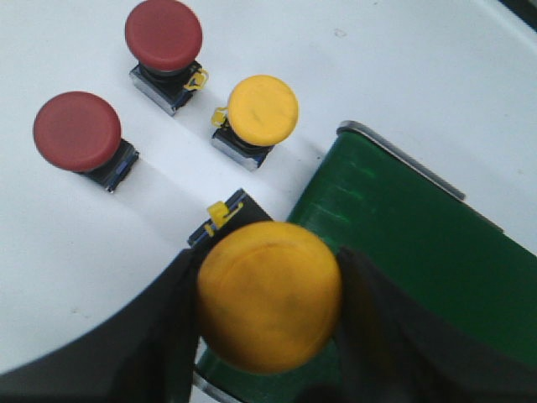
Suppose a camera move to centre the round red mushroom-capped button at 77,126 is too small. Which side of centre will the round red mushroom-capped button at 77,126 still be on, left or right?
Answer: Left.
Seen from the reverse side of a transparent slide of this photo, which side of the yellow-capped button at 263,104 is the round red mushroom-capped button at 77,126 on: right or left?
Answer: Right.
